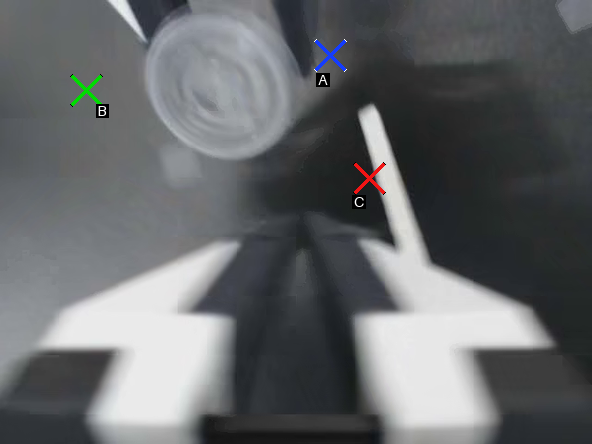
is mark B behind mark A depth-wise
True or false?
true
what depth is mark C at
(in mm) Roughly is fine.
291
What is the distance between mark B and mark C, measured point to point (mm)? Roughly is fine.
204
